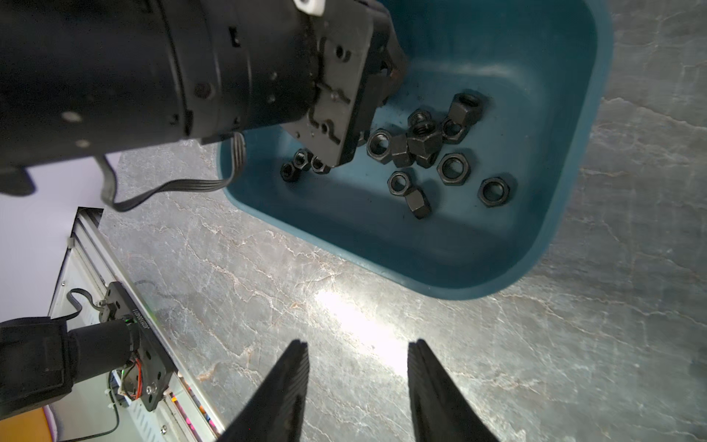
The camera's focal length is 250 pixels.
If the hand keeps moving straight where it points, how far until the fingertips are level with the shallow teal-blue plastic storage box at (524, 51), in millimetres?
Around 115 millimetres.
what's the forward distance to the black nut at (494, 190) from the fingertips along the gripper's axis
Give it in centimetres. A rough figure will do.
Around 10 centimetres.
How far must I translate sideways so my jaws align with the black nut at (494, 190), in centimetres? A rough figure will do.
Right by 10 centimetres.
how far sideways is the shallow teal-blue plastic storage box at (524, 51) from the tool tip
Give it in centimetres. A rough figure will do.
Right by 10 centimetres.
